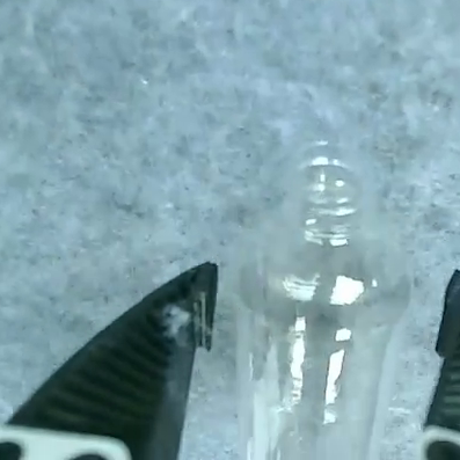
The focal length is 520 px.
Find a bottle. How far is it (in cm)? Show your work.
Position in the image: (325, 283)
Edge pixels: (239, 300), (409, 300)
Size in pixels = 409 - 239 = 170 px
True size ≈ 4.8 cm
Distance = focal length * true size / size in pixels = 520 * 4.8 / 170 = 14.7 cm
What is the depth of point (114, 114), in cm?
12.7
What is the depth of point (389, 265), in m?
0.140
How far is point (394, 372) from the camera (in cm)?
16.0
